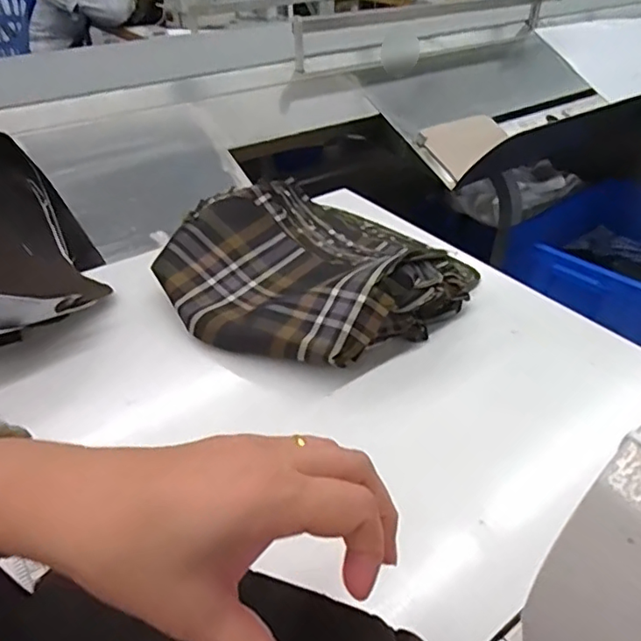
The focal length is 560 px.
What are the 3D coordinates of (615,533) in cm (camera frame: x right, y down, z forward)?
(7.2, 5.2, 13.7)

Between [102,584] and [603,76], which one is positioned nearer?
[102,584]

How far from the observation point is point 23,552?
218mm

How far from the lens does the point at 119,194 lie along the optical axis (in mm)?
819

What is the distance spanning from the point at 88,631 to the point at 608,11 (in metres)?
1.74

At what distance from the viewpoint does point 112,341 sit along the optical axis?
20.34 inches

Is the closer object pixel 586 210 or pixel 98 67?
pixel 98 67

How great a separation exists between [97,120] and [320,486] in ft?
2.80

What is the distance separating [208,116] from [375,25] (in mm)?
437

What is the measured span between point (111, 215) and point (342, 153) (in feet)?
4.99

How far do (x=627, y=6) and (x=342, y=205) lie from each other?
126.4 cm

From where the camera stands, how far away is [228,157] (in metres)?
0.93

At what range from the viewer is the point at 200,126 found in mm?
937

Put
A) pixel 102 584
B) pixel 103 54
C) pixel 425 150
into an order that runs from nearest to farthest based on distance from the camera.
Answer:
pixel 102 584, pixel 425 150, pixel 103 54

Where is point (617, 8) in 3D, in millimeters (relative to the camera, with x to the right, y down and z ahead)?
(778, -817, 1467)

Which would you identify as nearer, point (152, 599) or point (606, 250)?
point (152, 599)

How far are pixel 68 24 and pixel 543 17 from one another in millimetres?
1470

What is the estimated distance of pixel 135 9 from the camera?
1.86 metres

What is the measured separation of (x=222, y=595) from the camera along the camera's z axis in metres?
0.22

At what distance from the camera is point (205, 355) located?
1.647 feet

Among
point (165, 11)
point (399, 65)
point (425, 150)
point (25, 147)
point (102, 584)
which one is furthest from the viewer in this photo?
point (165, 11)

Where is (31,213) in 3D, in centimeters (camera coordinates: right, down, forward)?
(-33.8, -12.5, 65.5)

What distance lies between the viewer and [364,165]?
1944 millimetres
